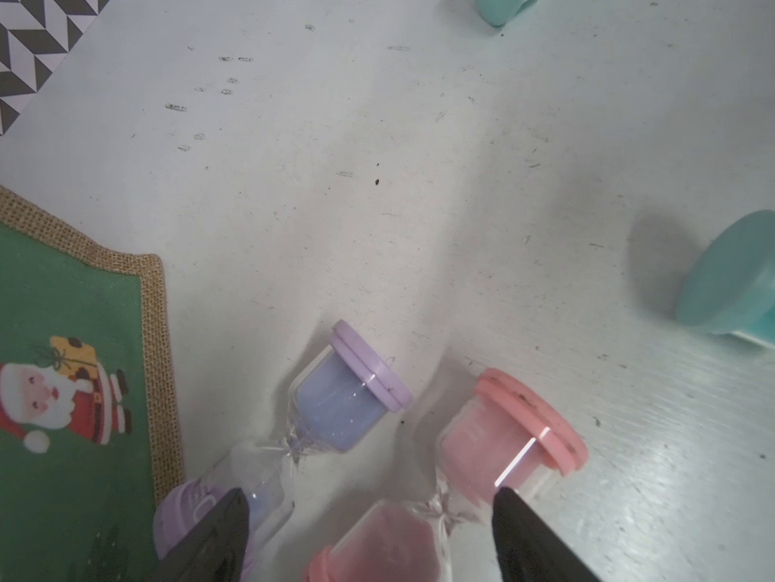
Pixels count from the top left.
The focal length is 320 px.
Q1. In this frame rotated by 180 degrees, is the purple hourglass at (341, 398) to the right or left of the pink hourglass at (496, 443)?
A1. right

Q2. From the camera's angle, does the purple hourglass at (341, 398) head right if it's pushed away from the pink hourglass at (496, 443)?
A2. no

